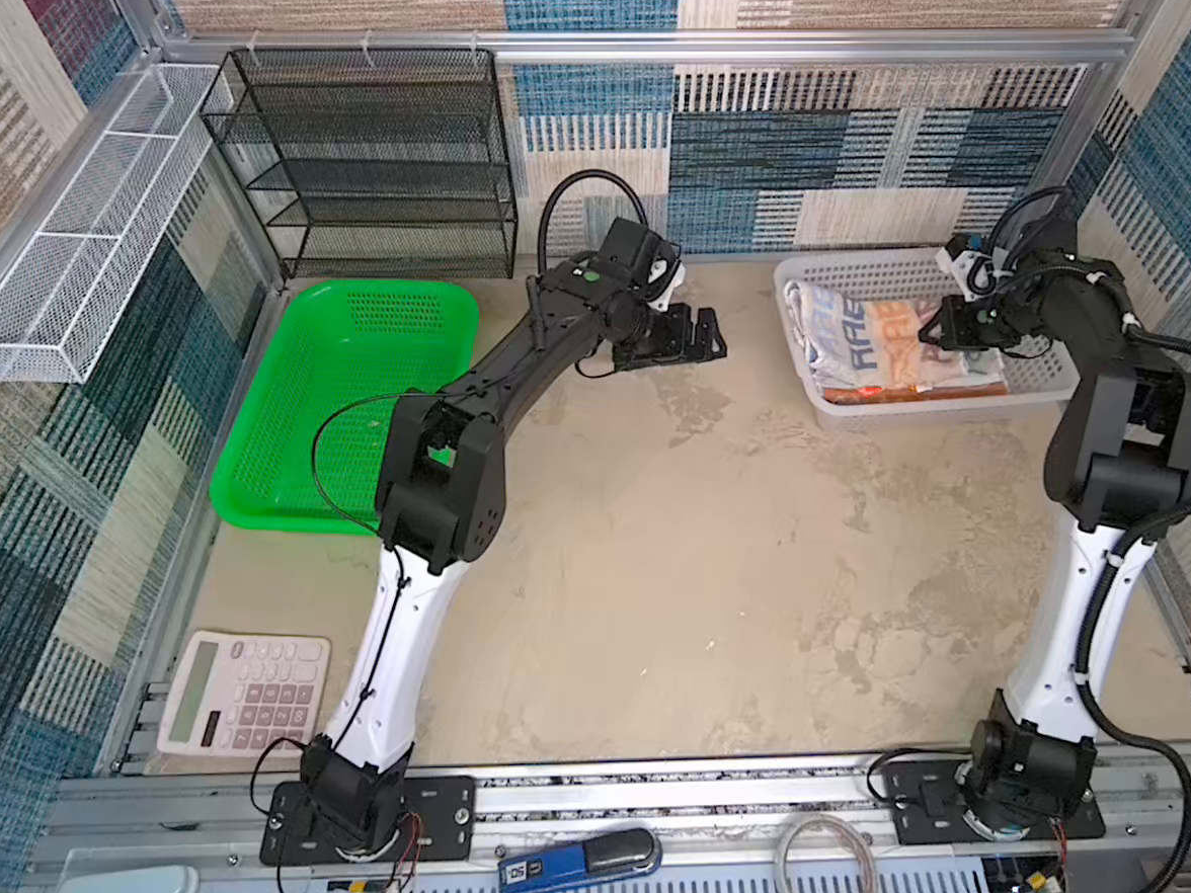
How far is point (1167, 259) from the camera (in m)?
0.922
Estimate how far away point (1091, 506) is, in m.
0.618
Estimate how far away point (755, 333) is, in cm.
114.4
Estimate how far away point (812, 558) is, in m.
0.924
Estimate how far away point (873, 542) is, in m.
0.929
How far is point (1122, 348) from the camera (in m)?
0.640
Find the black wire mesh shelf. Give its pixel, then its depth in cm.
(429, 189), 115.6 cm
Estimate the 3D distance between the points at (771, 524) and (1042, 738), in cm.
35.8
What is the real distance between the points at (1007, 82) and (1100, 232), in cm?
24.1
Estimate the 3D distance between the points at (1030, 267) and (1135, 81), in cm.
37.6
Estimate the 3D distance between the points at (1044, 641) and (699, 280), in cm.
69.6
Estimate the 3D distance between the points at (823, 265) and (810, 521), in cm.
35.9
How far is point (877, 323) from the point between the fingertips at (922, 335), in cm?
6.0
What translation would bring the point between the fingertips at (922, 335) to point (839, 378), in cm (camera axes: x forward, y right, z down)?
-4.5, -12.5, 5.5
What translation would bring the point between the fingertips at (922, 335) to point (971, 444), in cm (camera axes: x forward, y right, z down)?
-2.1, 5.7, 14.5
